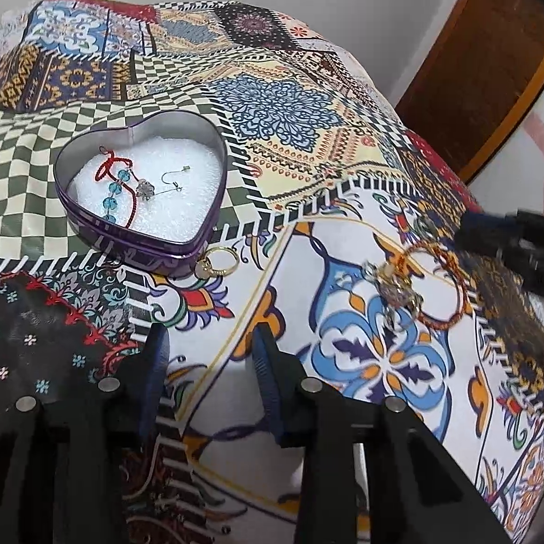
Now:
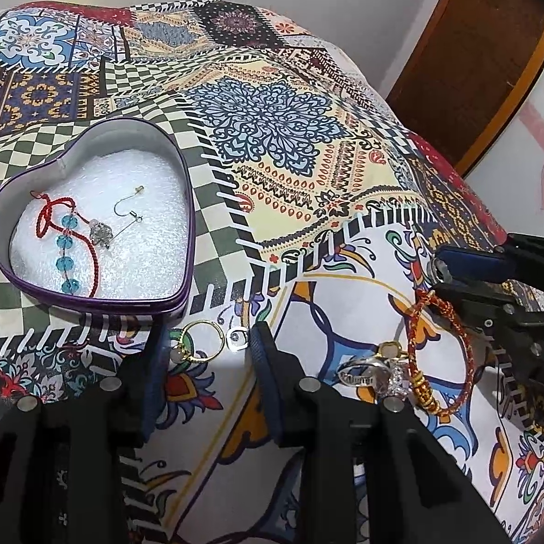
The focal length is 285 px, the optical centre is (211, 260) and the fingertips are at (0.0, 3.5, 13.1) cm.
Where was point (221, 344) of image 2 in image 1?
[235, 262]
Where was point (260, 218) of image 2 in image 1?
[267, 181]
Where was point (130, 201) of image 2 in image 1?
[176, 175]
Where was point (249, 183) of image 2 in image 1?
[259, 156]
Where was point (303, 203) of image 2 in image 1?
[304, 170]
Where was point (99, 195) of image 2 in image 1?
[153, 163]
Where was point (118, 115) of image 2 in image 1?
[150, 100]
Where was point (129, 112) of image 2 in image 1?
[160, 97]
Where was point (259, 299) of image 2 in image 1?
[265, 234]
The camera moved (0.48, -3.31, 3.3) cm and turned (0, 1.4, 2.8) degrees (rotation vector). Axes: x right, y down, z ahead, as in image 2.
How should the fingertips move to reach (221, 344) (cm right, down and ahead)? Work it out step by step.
In image 1: (235, 262)
Lens distortion: small
Corrected for the turn = (235, 262) rotated by (0, -1.4, -2.8) degrees = (228, 261)
Parallax in y = 261 - 344 = -83 px
Pixels from centre = 261 - 260 = 1 px
Depth = (focal length * move down - pixels from centre * move ahead) / parallax = (285 * (-3.31) - 1 * 3.3) / (-83) = (-943.35 - 3.3) / (-83) = -946.65 / (-83) = 11.4 cm
Right of the camera = (x - centre x) * depth / focal length = (221 - 211) * 11.4 / 285 = 0.4 cm
Down from the camera = (y - centre y) * depth / focal length = (344 - 260) * 11.4 / 285 = 3.4 cm
Offset = (right, down, depth) - fingertips = (0.4, 3.4, 11.4) - (0.0, 3.5, 13.1) = (0.4, -0.1, -1.7) cm
Is that point where the fingertips would close? yes
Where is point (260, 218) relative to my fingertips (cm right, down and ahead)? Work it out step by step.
In image 1: (267, 181)
Lens distortion: too large to triangulate
Depth ~ 15.5 cm
Right of the camera = (x - centre x) * depth / focal length = (260 - 211) * 15.5 / 285 = 2.7 cm
Down from the camera = (y - centre y) * depth / focal length = (218 - 260) * 15.5 / 285 = -2.3 cm
Offset = (right, down, depth) - fingertips = (2.7, -2.3, 15.5) - (0.0, 3.5, 13.1) = (2.7, -5.8, 2.4) cm
Is that point where the fingertips would close? no
